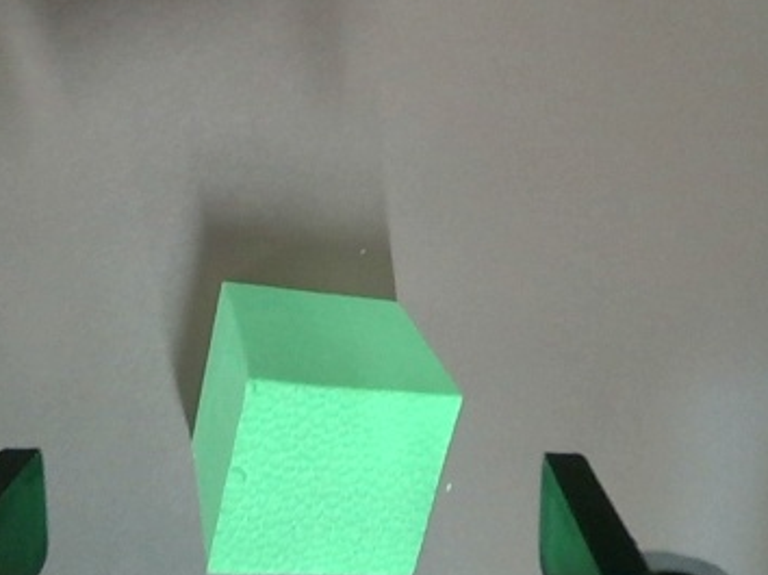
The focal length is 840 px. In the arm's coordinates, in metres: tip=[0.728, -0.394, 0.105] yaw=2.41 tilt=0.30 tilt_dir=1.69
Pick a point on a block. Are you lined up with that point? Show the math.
Block: pixel (326, 402)
Spot straight below the gripper: (252, 358)
Gap right in the picture ~ 0.017 m
Gap up in the picture ~ -0.009 m
Picture right, in the arm's axes = (cos(yaw), sin(yaw)) = (cos(2.41), sin(2.41)) = (-0.744, 0.668)
Picture up, in the arm's axes = (-sin(yaw), cos(yaw)) = (-0.668, -0.744)
Move = gap right * picture right + gap up * picture up = 0.017 * (-0.744, 0.668) + (-0.009) * (-0.668, -0.744) = (-0.007, 0.018) m
Target = tip + move = (0.728, -0.394) + (-0.007, 0.018) = (0.721, -0.376) m
Length of the move = sqrt((-0.007)**2 + 0.018**2) = 0.019 m
Lined up (within 0.02 m)? 0.019 < 0.02, so yes
